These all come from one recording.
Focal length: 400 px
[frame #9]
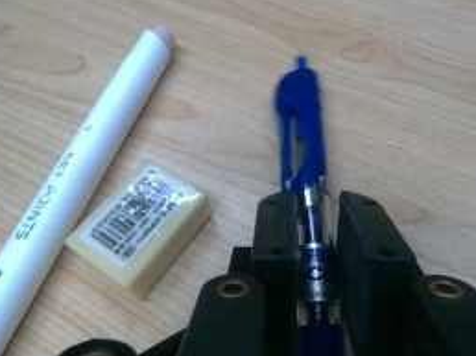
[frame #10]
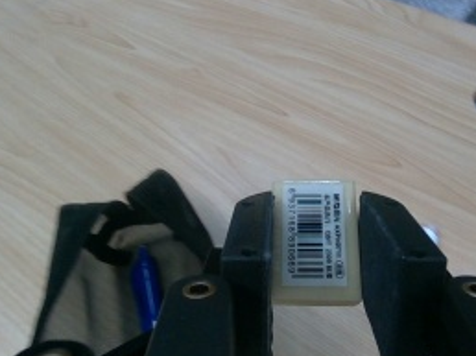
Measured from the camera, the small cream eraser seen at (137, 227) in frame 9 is 102 millimeters away.
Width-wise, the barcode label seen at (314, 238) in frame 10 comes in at 16 millimeters.
